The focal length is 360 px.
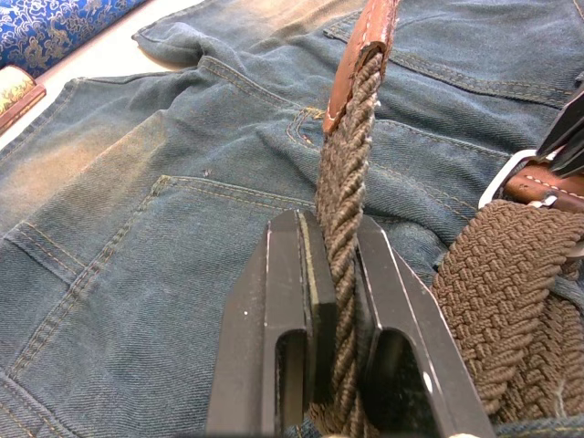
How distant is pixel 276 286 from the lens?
0.061 metres

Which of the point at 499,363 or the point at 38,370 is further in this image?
the point at 38,370

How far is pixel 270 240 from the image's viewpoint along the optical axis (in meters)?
0.071

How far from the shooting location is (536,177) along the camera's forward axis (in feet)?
0.486

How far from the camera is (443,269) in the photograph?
0.121 metres

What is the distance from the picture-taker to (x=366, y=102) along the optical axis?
7.1 cm

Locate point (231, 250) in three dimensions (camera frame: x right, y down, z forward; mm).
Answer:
(-32, 18, 194)

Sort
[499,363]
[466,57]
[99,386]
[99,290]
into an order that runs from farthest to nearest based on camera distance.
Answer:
[466,57]
[99,290]
[99,386]
[499,363]

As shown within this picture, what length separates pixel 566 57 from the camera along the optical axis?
8.49 inches

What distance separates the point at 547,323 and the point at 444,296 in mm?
27

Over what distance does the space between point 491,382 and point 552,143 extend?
3.80 inches

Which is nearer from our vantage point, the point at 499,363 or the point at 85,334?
the point at 499,363

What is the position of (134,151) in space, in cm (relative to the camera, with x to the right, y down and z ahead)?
(-12.0, -5.0, 27.5)

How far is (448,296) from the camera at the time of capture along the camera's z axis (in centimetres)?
10.9

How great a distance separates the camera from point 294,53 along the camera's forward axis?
0.308 metres

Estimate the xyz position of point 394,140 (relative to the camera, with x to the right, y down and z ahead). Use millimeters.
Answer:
(60, -44, 208)

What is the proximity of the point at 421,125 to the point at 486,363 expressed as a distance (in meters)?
0.164

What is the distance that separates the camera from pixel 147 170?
258 mm

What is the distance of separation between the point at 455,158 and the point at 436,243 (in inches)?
2.12

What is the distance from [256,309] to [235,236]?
0.142m

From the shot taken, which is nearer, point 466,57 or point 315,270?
point 315,270

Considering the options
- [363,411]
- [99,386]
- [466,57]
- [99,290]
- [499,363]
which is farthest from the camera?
[466,57]

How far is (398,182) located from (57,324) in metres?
0.199
